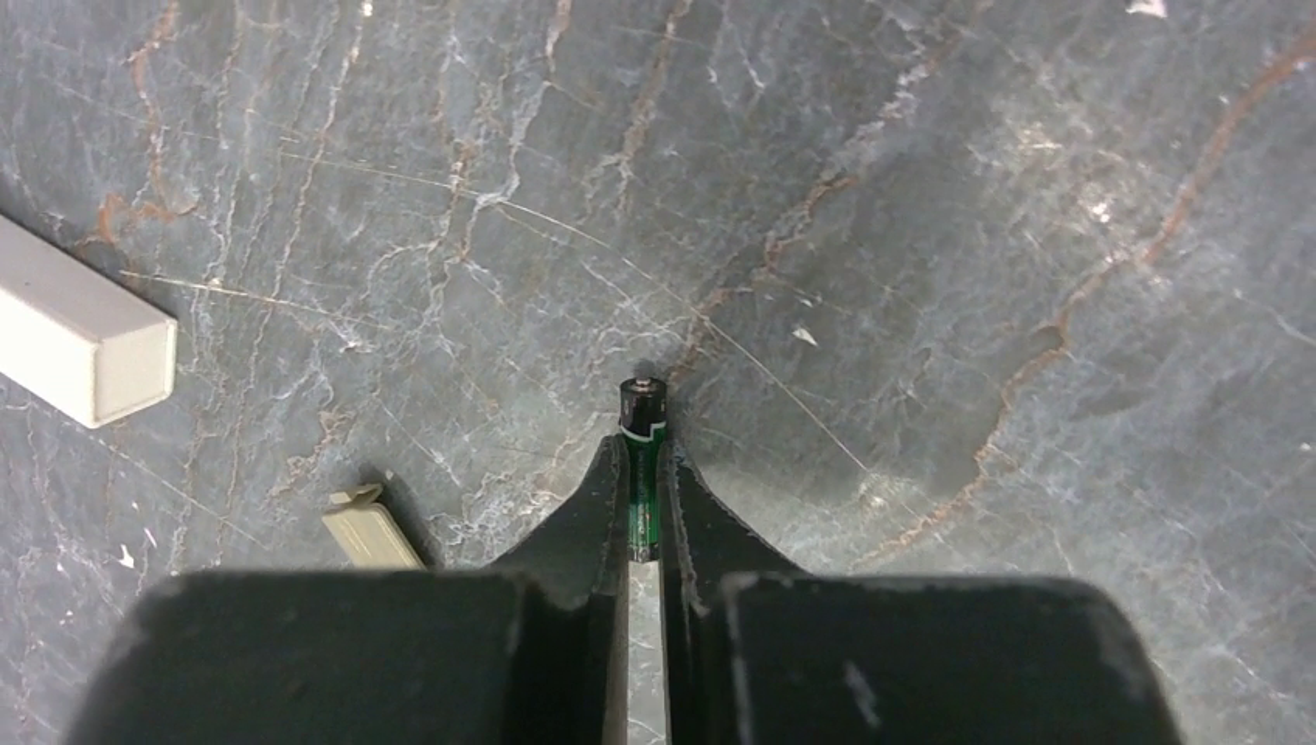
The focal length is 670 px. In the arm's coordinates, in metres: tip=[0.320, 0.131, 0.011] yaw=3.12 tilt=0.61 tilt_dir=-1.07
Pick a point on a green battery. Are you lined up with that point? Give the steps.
Green battery: at (641, 388)
Where the gripper would land if lowered vertically: (654, 441)
Offset right in the image ~ -0.002 m
Offset up in the image ~ 0.014 m
Image right, in the arm's axes = (cos(yaw), sin(yaw)) = (cos(3.12), sin(3.12)) = (-1.000, 0.022)
Image up, in the arm's axes = (-sin(yaw), cos(yaw)) = (-0.022, -1.000)
Move = offset right * image right + offset up * image up = -0.002 * (-1.000, 0.022) + 0.014 * (-0.022, -1.000) = (0.002, -0.014) m
Goal = tip + move = (0.320, 0.131) + (0.002, -0.014) = (0.322, 0.117) m
Distance to move = sqrt(0.002**2 + (-0.014)**2) = 0.014 m
Lined up (within 0.02 m)? 0.014 < 0.02, so yes
